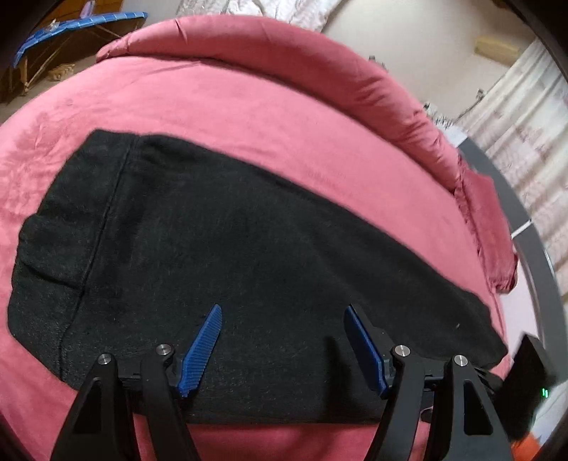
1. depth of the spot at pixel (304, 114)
Roughly 44.1 centimetres from the viewpoint.
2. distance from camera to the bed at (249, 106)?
Depth: 34.7 centimetres.
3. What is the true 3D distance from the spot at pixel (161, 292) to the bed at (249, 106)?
I get 36.3 centimetres.
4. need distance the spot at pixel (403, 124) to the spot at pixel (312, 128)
Best guess: 52.1 centimetres.
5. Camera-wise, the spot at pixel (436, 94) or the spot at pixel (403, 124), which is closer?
The spot at pixel (403, 124) is the nearer one.
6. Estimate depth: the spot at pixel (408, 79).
Approximately 159.6 centimetres.
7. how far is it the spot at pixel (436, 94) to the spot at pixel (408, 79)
38.4 centimetres or so.
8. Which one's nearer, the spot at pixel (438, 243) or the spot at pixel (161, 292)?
Looks like the spot at pixel (161, 292).
